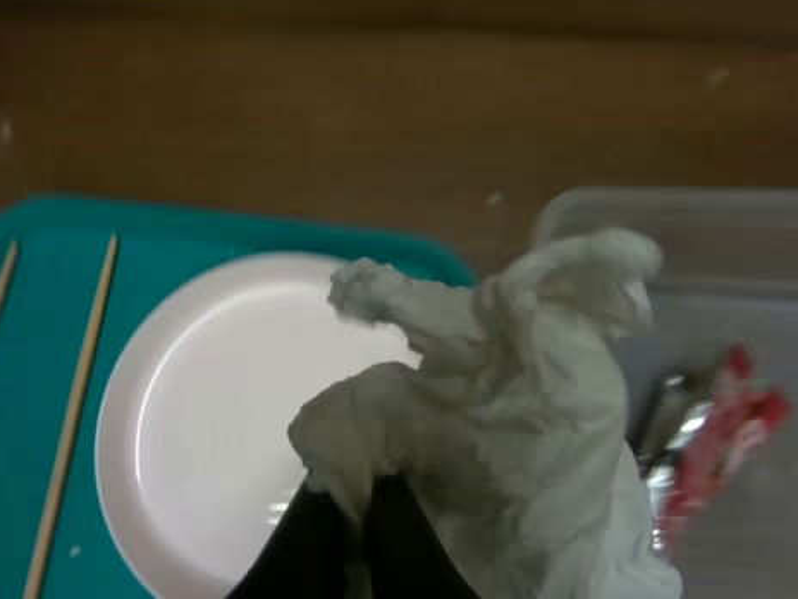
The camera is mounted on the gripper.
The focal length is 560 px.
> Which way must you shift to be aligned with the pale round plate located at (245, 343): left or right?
left
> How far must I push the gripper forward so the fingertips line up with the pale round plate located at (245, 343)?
19.2 centimeters
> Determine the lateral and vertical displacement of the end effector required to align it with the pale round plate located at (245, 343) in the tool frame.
6.0 centimeters left, 8.3 centimeters down
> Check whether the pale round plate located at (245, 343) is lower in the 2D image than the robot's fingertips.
no
